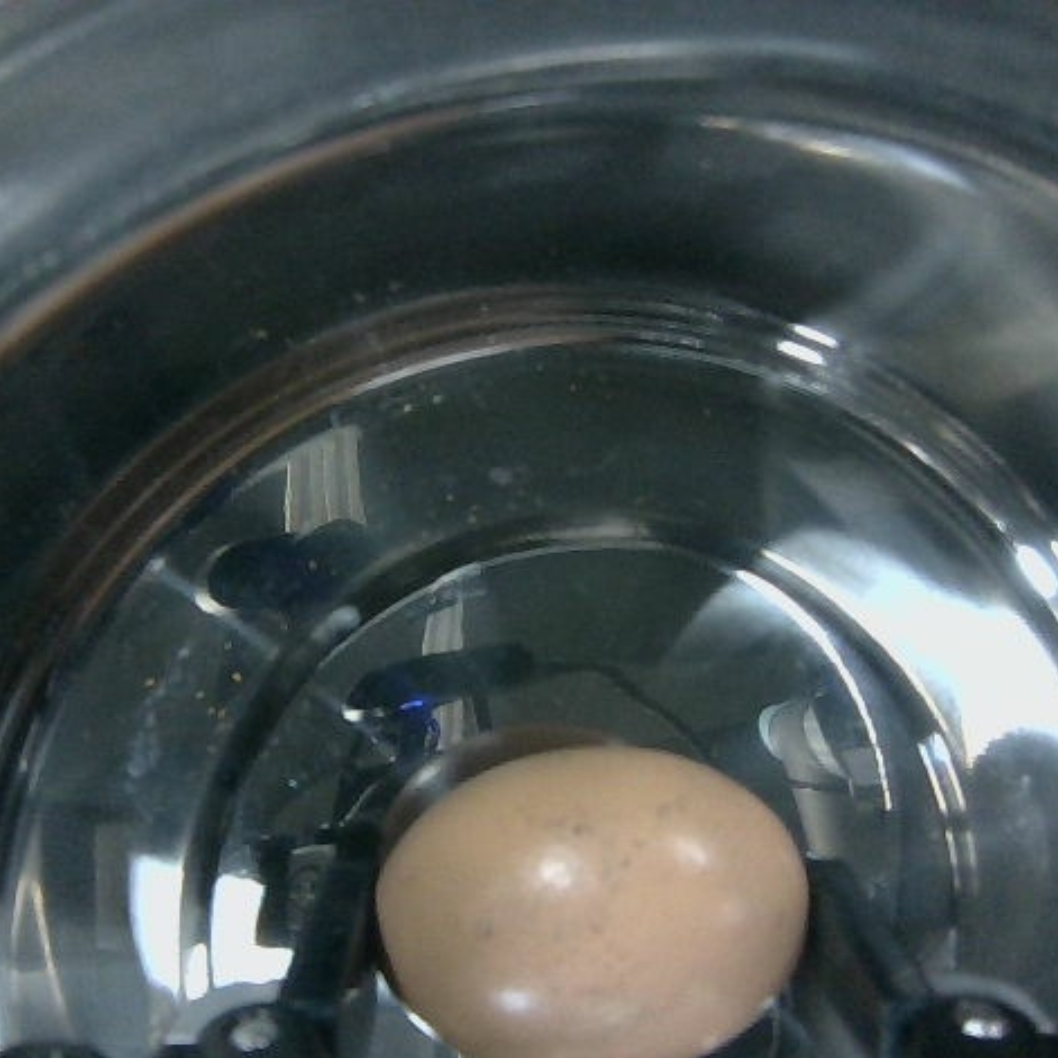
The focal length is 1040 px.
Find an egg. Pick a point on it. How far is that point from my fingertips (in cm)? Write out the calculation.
Where the fingertips would meet: at (580, 915), depth ~ 16.0 cm
Egg: at (591, 910), depth ~ 13.0 cm
Ahead = object depth - fingertip depth = 13.0 - 16.0 = -3.0 cm
Right of the fingertips ~ -0.1 cm
Down from the fingertips ~ -1.2 cm
Distance = sqrt(ahead**2 + right**2 + down**2) = sqrt((-3.0)**2 + (-0.1)**2 + (-1.2)**2) = 3.2 cm
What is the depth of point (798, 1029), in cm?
17.1
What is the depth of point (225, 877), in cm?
16.7
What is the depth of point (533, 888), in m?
0.13
